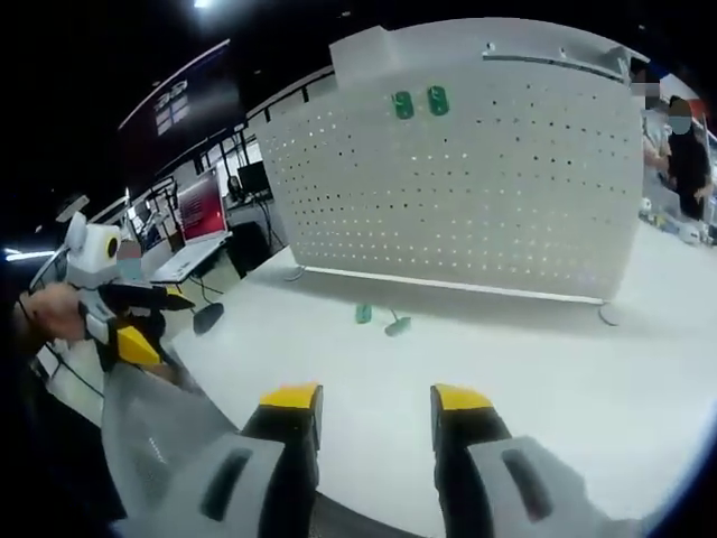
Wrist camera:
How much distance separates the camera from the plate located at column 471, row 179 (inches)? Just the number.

11.8

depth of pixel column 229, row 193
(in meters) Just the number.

2.910

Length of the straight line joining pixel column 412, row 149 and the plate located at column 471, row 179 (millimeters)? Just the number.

96

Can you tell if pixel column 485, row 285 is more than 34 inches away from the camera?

No

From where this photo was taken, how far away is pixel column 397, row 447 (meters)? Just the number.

0.203

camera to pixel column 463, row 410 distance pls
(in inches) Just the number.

3.2

